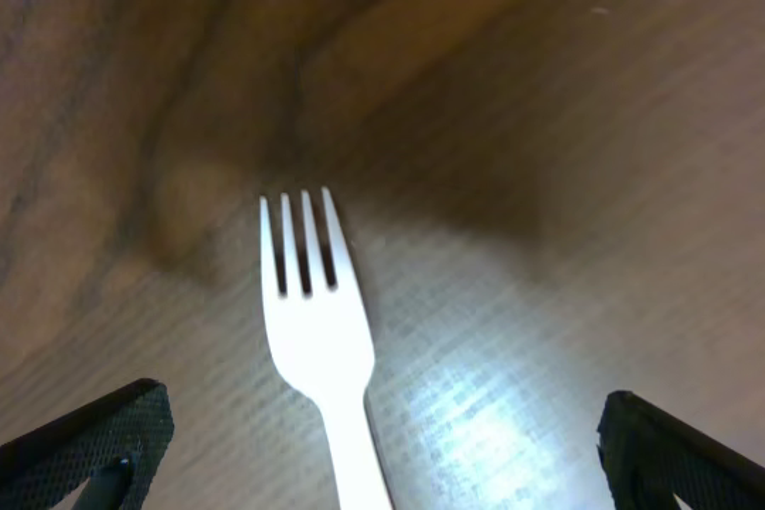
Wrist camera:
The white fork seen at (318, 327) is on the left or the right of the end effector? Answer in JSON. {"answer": "left"}
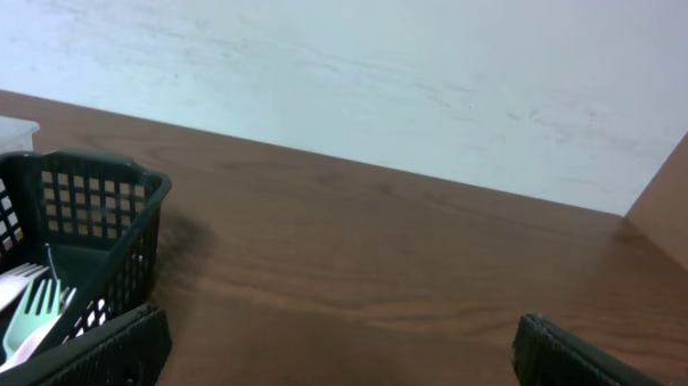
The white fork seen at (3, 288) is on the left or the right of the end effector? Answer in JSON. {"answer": "left"}
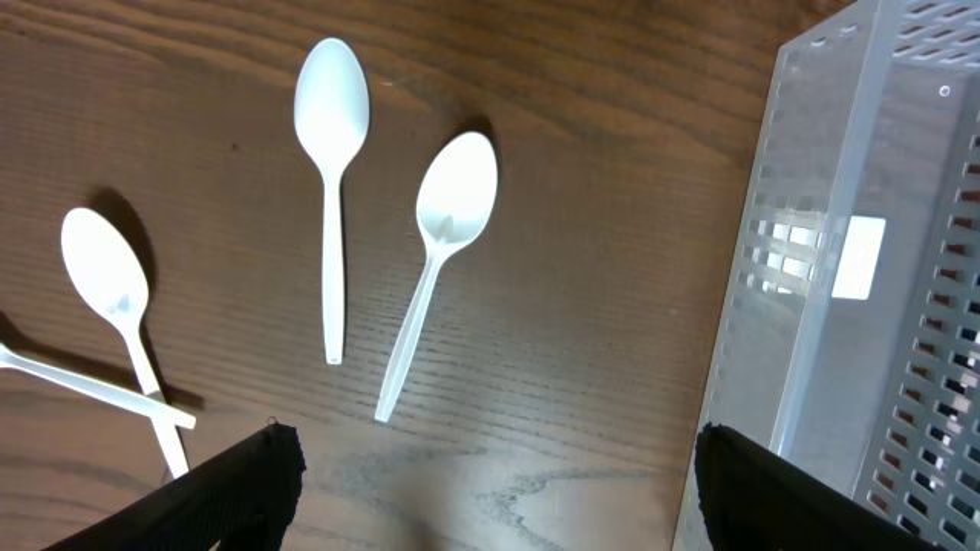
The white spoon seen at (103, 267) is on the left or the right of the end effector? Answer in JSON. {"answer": "left"}
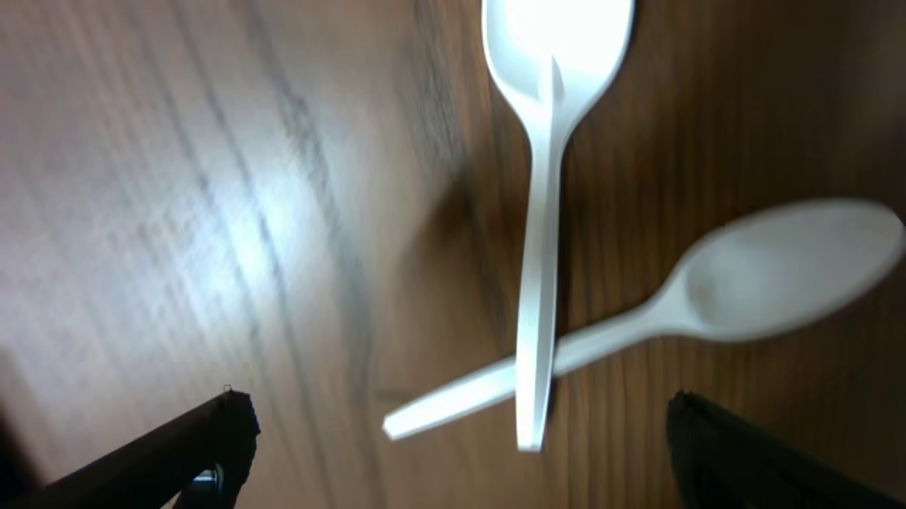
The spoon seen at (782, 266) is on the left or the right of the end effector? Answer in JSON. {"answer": "right"}
